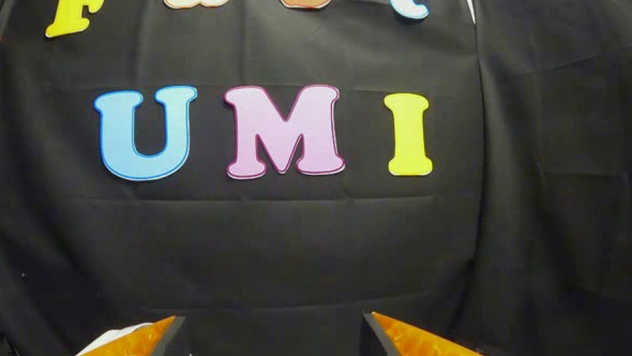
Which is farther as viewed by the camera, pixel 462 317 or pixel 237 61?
pixel 462 317

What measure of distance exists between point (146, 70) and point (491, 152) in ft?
4.019

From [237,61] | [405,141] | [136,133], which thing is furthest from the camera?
[405,141]

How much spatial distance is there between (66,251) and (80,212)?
0.156m

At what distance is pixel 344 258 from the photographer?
104.2 centimetres

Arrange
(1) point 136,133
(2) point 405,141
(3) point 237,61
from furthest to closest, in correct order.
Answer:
(2) point 405,141, (3) point 237,61, (1) point 136,133

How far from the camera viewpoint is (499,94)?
3.762 ft

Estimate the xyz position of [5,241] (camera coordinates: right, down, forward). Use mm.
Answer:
(-991, 243, 785)

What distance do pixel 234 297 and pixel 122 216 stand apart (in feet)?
1.396

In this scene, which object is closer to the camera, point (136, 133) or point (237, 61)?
point (136, 133)

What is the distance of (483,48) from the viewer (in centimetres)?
119.9

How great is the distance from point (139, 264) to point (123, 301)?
0.515 ft

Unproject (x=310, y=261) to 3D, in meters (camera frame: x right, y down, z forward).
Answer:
(-0.014, 0.282, 1.014)

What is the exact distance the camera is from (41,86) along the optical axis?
85.7 cm

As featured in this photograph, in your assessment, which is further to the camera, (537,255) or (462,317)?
(462,317)

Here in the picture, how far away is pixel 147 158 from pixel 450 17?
1281 mm

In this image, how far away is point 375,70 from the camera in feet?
3.715

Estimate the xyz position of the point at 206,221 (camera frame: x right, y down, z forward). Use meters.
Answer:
(-0.307, 0.141, 0.948)

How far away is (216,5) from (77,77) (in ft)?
1.782

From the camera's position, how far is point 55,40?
2.874 ft

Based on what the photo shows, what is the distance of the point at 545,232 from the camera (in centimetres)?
96.3

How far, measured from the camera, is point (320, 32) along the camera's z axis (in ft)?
3.610

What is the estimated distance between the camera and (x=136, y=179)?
91.2 cm
